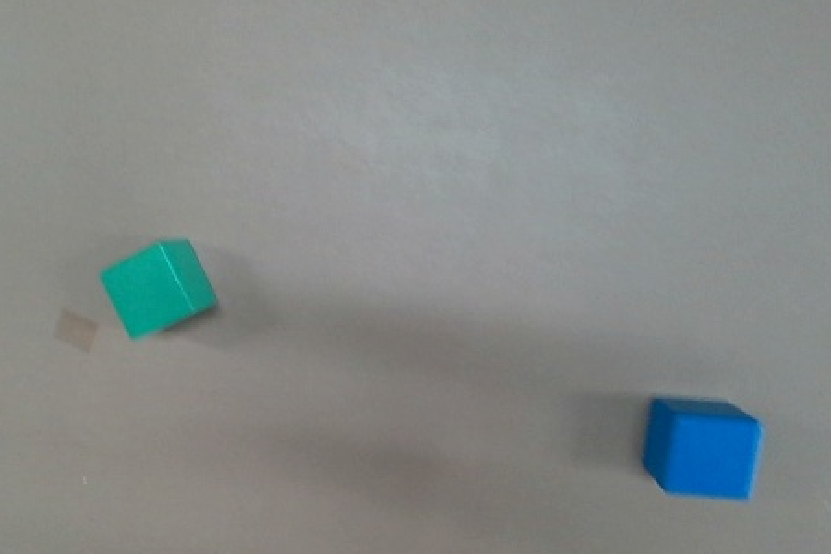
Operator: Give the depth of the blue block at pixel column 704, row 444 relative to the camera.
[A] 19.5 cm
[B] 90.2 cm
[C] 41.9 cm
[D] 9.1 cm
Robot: [C]
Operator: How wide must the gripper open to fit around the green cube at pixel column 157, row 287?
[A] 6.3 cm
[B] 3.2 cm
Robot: [A]
